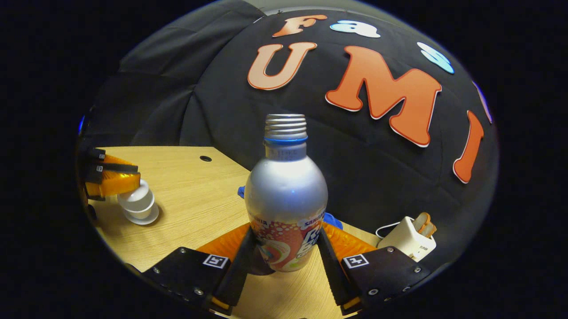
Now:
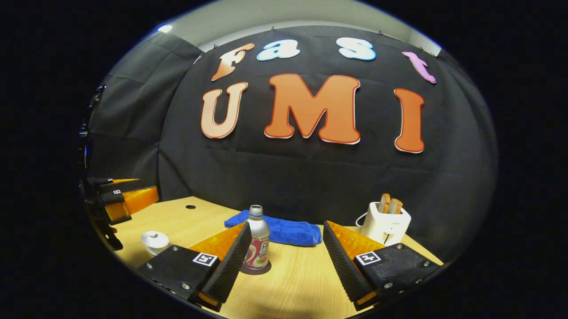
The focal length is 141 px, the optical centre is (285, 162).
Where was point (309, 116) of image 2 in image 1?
[384, 97]
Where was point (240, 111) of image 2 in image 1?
[300, 68]
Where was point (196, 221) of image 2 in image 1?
[206, 177]
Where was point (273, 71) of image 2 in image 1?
[349, 43]
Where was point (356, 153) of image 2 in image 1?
[418, 157]
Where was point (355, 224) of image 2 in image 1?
[374, 232]
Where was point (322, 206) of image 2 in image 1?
[355, 202]
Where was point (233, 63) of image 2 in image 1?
[301, 26]
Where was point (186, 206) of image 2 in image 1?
[201, 157]
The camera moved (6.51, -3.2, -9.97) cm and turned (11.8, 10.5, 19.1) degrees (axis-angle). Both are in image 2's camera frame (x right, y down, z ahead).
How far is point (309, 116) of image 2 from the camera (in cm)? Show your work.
Same point in image 1: (384, 97)
Lens distortion: too large to triangulate
Depth by eye ≈ 49.2 cm
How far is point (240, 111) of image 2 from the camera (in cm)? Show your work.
Same point in image 1: (300, 68)
Lens distortion: too large to triangulate
Depth by eye ≈ 57.0 cm
